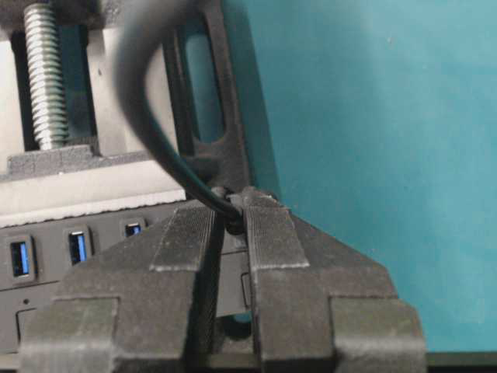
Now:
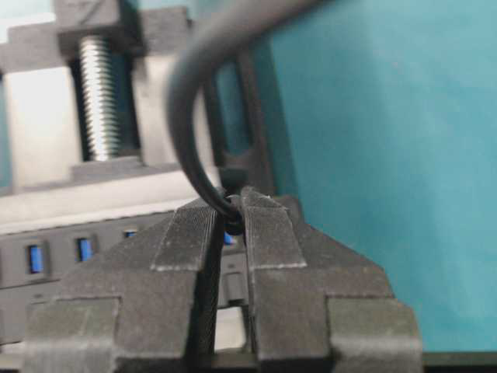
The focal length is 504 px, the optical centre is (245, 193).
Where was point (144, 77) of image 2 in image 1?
[101, 52]
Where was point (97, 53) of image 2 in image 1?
[42, 23]
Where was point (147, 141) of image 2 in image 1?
[103, 126]
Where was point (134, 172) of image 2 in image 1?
[86, 164]
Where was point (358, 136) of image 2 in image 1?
[345, 120]
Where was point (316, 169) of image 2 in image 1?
[298, 158]
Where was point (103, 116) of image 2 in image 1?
[48, 97]
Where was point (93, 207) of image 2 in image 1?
[35, 205]
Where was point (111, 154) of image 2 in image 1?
[58, 142]
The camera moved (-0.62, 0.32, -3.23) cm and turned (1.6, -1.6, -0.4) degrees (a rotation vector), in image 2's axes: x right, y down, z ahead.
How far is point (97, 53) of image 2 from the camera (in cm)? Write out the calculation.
In image 1: (42, 23)
Lens distortion: small
Without the rotation = (42, 23) rotated by (-1.6, 1.6, 0.4) degrees = (61, 39)
Disparity in x = 61 - 97 = -36 px
Pixels from centre = 61 - 245 = -184 px
Depth = (focal length × move right - pixels from centre × move ahead) / disparity = (504 × (-0.62) - (-184) × (-3.23)) / (-36) = (-312.48 - 594.32) / (-36) = -906.8 / (-36) = 25.2 cm
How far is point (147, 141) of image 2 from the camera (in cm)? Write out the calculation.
In image 1: (103, 126)
Lens distortion: small
Without the rotation = (103, 126) rotated by (-1.6, 1.6, 0.4) degrees = (119, 140)
Disparity in x = 119 - 147 = -28 px
Pixels from centre = 119 - 245 = -126 px
Depth = (focal length × move right - pixels from centre × move ahead) / disparity = (504 × (-0.62) - (-126) × (-3.23)) / (-28) = (-312.48 - 406.98) / (-28) = -719.46 / (-28) = 25.7 cm
